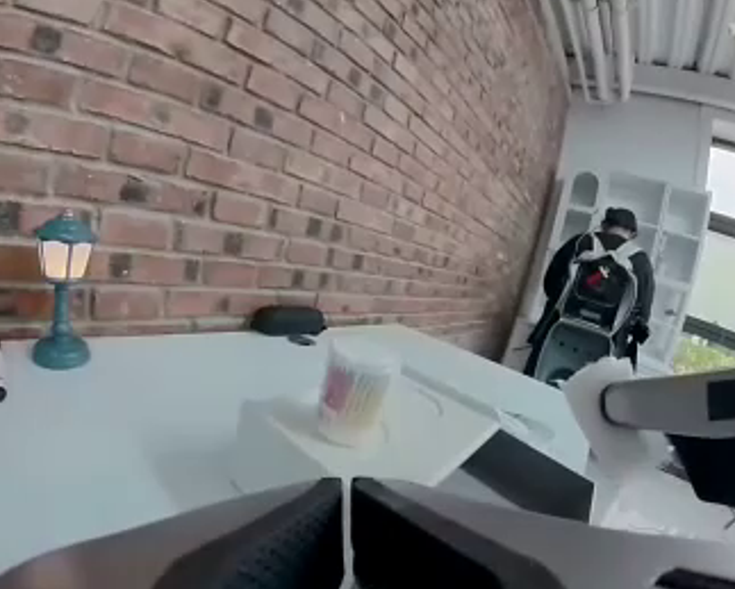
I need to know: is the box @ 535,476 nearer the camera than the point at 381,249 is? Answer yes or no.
yes
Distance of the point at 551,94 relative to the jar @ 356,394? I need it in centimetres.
249.3
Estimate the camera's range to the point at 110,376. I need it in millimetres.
345
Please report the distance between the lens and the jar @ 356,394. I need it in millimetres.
239
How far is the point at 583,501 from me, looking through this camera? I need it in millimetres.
281
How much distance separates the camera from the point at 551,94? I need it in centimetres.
194.3
